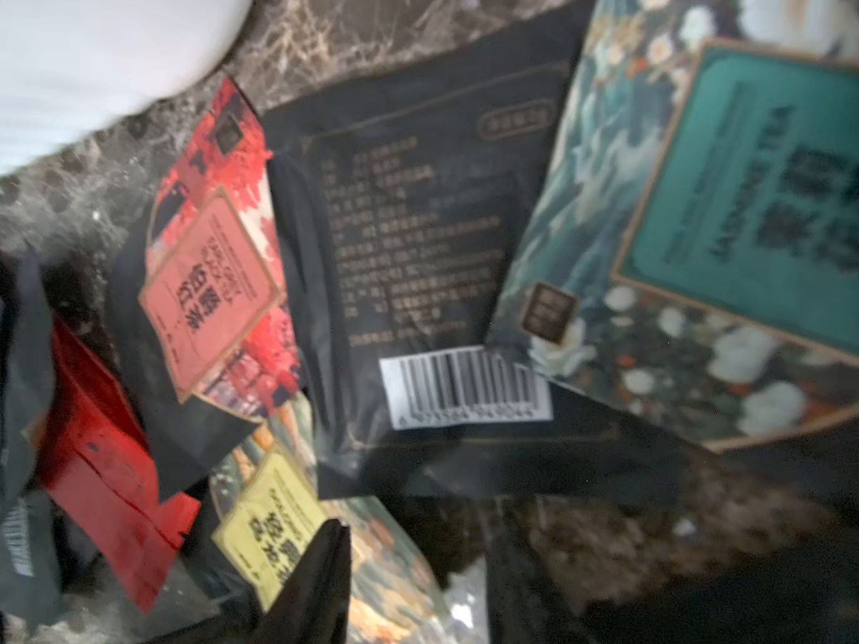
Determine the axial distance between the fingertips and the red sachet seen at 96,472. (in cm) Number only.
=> 3.9
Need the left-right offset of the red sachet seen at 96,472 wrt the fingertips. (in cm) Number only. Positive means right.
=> -10.9
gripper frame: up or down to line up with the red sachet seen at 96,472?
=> down
